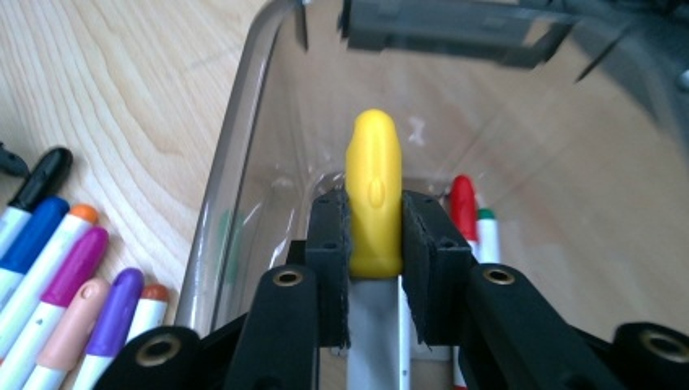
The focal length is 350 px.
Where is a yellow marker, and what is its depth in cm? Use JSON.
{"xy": [374, 155], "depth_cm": 11.0}
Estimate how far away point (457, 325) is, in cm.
7.7
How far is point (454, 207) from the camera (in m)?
0.23
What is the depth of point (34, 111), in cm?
25.4
